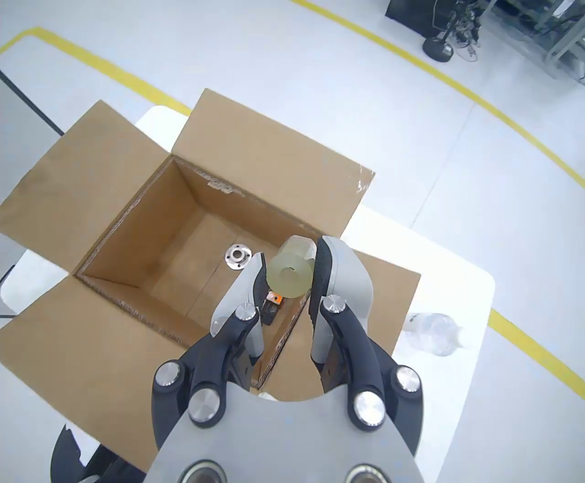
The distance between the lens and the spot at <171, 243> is 18 inches.
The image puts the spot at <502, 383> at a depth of 40 inches.
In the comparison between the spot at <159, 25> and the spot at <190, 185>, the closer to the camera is the spot at <190, 185>.
